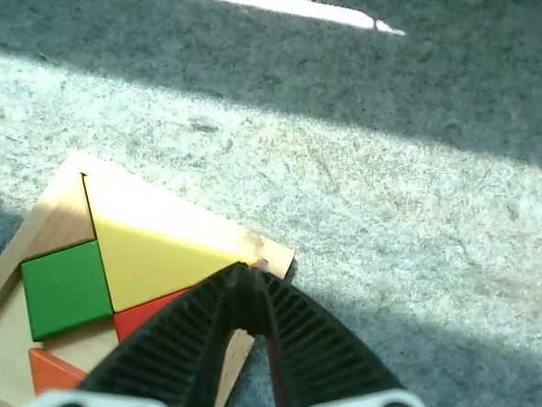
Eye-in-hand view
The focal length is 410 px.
**Tell me how far into the scene the spot at pixel (513, 80) sits, measured from the camera. Tell me briefly.**
About 229mm from the camera.

**does the spot at pixel (123, 70) exceed 400mm in distance from the camera**
No

**How far does the camera sit from the spot at pixel (491, 15)? Answer in a sentence.**
It's roughly 244mm from the lens.

